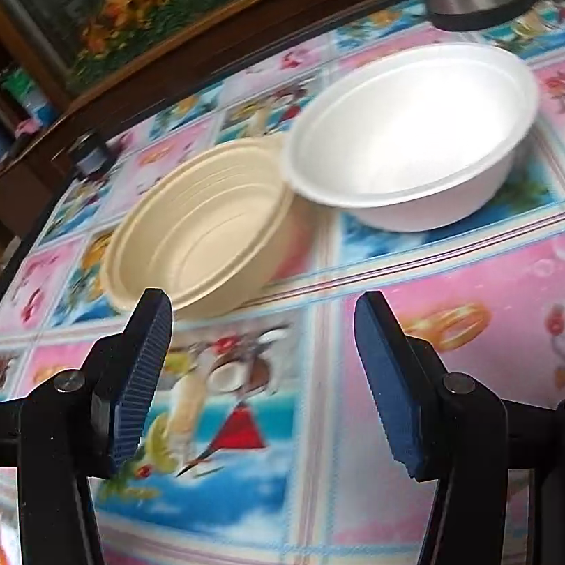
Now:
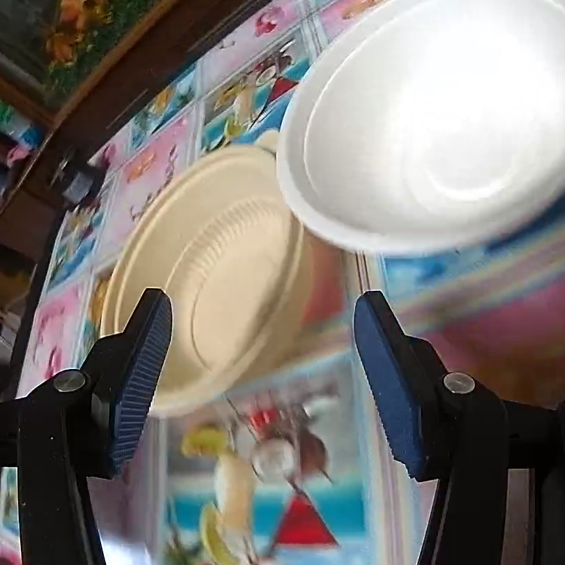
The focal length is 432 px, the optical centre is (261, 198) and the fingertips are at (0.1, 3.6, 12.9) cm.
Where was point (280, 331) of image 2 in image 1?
[252, 280]
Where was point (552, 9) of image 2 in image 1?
[508, 82]
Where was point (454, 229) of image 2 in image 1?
[397, 221]
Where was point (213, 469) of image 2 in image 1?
[173, 385]
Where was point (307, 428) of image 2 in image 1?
[259, 354]
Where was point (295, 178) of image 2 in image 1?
[292, 161]
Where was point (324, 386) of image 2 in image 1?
[281, 323]
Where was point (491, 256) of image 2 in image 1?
[423, 245]
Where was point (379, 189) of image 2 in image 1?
[353, 185]
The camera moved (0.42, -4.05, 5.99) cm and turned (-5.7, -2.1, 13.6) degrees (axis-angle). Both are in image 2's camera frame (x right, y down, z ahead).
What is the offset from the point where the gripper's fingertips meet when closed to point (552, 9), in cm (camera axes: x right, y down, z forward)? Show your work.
In image 1: (508, 82)
Lens distortion: too large to triangulate
Depth by eye: about 13.1 cm
Right of the camera: about 11.7 cm
Down from the camera: about -7.6 cm
Offset = (right, down, depth) - fingertips = (11.7, -7.6, 13.1) - (0.1, 3.6, 12.9) = (11.6, -11.2, 0.2) cm
If I closed now, would that point be between the fingertips? no
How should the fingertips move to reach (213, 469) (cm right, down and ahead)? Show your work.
In image 1: (173, 385)
Lens distortion: too large to triangulate
Depth by eye: about 18.2 cm
Right of the camera: about -2.3 cm
Down from the camera: about 13.4 cm
Offset = (right, down, depth) - fingertips = (-2.3, 13.4, 18.2) - (0.1, 3.6, 12.9) = (-2.4, 9.8, 5.3) cm
If I closed now, would that point be between the fingertips? no
